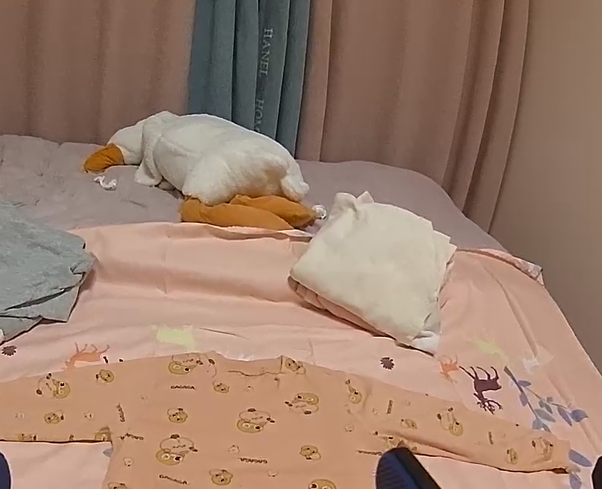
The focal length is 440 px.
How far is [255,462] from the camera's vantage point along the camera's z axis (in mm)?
455

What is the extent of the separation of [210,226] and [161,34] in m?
0.852

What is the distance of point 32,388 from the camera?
47.3 cm

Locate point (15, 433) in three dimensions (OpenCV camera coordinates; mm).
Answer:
(-331, 216, 398)

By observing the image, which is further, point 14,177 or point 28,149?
point 28,149

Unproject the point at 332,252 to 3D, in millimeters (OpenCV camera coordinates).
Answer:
(55, 12, 774)

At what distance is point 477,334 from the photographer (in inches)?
31.72

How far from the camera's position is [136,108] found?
1352 millimetres

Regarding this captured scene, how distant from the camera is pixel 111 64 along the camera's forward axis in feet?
4.179

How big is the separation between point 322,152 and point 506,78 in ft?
2.781

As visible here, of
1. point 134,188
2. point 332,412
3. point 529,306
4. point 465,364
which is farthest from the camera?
point 134,188

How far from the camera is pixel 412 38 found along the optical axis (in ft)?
4.681

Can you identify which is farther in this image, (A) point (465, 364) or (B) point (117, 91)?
(B) point (117, 91)

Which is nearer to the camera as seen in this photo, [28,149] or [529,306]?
[529,306]

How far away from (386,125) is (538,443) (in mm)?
1225

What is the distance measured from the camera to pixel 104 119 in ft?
4.389

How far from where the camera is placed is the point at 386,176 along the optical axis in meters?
1.455

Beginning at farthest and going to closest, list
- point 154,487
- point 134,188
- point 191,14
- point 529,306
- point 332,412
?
point 191,14, point 134,188, point 529,306, point 332,412, point 154,487

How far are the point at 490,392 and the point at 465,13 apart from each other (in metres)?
1.381

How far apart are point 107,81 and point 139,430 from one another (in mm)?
1218

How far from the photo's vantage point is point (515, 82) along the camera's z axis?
1.547m

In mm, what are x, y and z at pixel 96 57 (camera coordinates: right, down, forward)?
(-628, -654, 1251)

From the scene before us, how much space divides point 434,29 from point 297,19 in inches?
20.10
